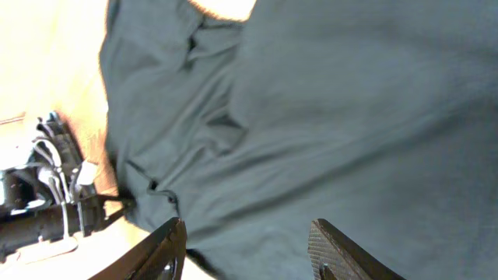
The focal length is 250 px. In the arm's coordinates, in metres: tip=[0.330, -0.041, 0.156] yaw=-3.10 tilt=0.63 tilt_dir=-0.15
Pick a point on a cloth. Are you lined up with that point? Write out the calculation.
Cloth: pixel (327, 117)
Where the gripper would land, going straight down: (357, 131)
Offset right in the image ≈ -0.028 m
Offset up in the image ≈ 0.010 m
Image right, in the arm's axes = (cos(yaw), sin(yaw)) = (cos(-3.10), sin(-3.10)) = (-0.999, -0.042)
Image up, in the arm's axes = (-sin(yaw), cos(yaw)) = (0.042, -0.999)
Move = offset right * image right + offset up * image up = -0.028 * (-0.999, -0.042) + 0.010 * (0.042, -0.999) = (0.028, -0.009) m
Goal = tip + move = (0.330, -0.041) + (0.028, -0.009) = (0.358, -0.050) m
Length of the move = sqrt(0.028^2 + (-0.009)^2) = 0.029 m
Lined up (within 0.02 m)? 0.029 >= 0.02, so no
